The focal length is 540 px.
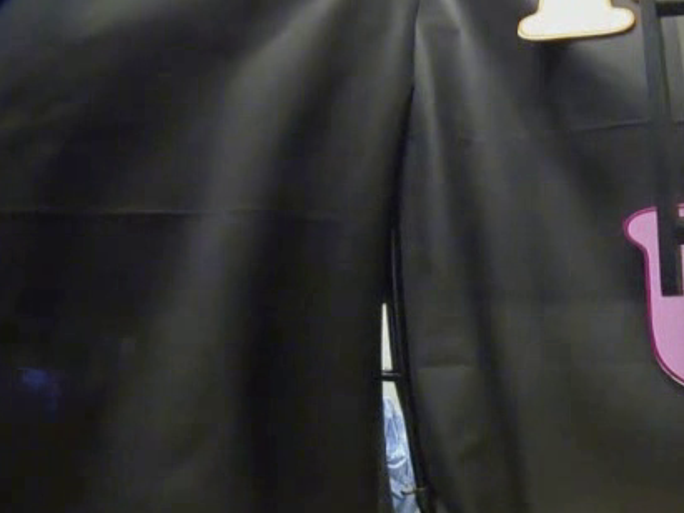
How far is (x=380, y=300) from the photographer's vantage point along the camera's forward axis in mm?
681

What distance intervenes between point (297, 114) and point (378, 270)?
0.812 ft

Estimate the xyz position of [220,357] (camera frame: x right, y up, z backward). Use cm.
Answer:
(-12.8, -10.2, -53.2)

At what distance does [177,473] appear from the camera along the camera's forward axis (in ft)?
1.562

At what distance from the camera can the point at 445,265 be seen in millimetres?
677

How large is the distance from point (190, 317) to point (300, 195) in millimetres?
192

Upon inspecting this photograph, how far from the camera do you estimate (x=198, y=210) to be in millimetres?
544

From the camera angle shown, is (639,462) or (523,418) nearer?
(639,462)

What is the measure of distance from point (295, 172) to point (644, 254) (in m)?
0.430

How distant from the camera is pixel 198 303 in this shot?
530 mm

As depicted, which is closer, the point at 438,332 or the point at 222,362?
the point at 222,362

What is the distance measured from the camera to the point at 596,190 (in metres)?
0.616

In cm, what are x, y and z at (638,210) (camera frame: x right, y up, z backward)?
(34.9, 7.6, -57.9)

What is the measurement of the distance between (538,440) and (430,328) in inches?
8.65

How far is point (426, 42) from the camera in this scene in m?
0.778

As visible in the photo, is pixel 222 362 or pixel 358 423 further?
pixel 358 423

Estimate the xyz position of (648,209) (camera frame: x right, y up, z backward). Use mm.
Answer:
(358, 79, -571)

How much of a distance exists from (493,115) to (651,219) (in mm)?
272

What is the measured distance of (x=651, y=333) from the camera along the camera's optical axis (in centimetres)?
54.7

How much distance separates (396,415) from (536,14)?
670 mm

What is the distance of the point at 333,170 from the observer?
0.650 meters
